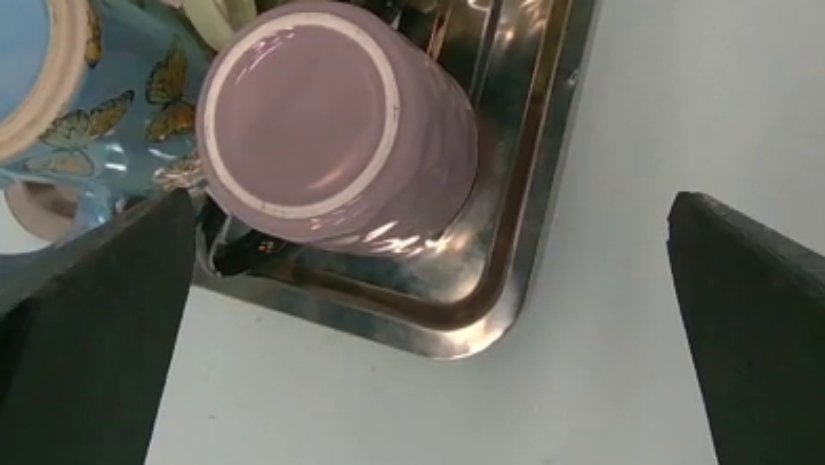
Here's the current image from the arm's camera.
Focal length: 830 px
> To tow the mug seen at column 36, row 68 toward the nearer side edge of the picture, do you pull it right?
A) yes
B) no
B
> Suppose the picture is rotated 180 degrees. Which side of the gripper would the mug then be on, right or left?
A) right
B) left
A
